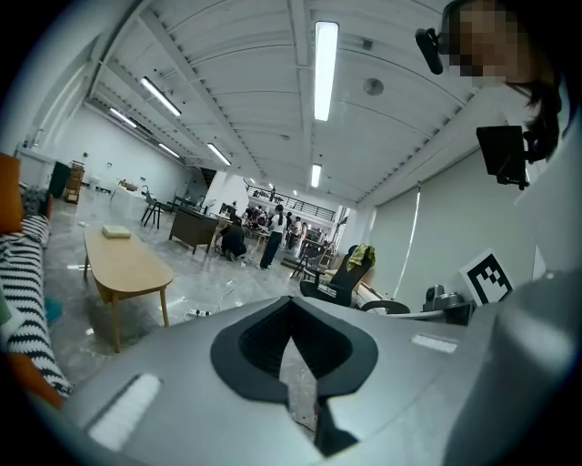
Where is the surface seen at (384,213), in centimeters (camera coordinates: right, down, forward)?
(234.0, -38.8, 302.1)

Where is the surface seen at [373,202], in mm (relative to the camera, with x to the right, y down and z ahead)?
(2351, -750, 3507)

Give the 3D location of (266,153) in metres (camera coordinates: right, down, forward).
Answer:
(-0.625, -2.049, 3.423)

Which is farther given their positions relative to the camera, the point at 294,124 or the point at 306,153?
the point at 306,153

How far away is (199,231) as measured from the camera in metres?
2.228

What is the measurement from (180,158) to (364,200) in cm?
669.7

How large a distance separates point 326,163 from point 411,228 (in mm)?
2268

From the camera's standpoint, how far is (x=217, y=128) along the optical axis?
274.2 cm

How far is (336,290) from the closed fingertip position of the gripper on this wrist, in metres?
1.631

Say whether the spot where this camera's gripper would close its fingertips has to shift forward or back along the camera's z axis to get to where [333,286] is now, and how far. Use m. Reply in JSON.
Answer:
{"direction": "forward", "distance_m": 1.457}

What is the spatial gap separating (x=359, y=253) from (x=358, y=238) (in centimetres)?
243.2

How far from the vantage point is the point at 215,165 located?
4294mm

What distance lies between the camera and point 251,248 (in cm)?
404.9

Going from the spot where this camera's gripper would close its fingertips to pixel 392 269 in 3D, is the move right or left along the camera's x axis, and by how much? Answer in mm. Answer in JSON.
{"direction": "right", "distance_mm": 1776}

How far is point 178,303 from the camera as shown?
0.952m

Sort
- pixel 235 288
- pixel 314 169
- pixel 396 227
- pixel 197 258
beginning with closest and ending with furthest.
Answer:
pixel 235 288
pixel 197 258
pixel 396 227
pixel 314 169

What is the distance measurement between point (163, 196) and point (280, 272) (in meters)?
5.210

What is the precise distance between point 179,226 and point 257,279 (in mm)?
1855

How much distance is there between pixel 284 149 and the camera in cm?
301.5

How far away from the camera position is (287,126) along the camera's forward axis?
2202mm

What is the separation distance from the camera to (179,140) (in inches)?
142.09

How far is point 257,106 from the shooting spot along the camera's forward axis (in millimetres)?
1886

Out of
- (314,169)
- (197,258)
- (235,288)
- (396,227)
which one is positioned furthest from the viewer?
(314,169)

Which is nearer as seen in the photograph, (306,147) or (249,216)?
(306,147)

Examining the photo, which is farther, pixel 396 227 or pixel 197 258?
pixel 396 227

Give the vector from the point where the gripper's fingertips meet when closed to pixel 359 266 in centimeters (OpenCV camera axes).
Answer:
(81.2, 38.6, 138.1)

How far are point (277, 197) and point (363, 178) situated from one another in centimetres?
267.1
